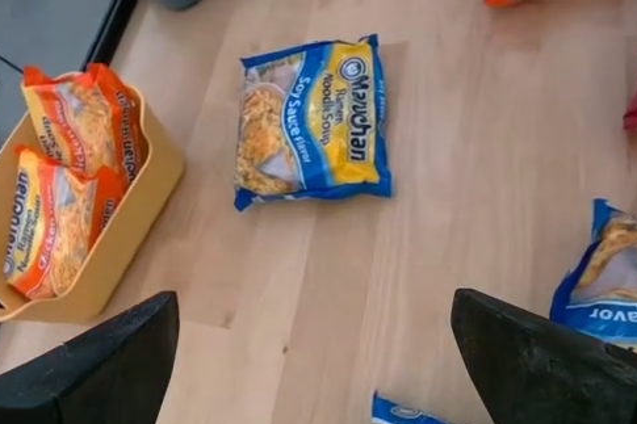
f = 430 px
Input: If a visual-servo error is the blue-and-yellow noodle packet at column 311, row 146's pixel position minus the orange packet at column 63, row 201's, does the x part of that error point left or right?
Output: Right
Input: If the picture were gradually cropped from its left side, which of the blue-and-yellow noodle packet at column 311, row 146 or the orange packet at column 63, row 201 would survive longer?
Output: The blue-and-yellow noodle packet
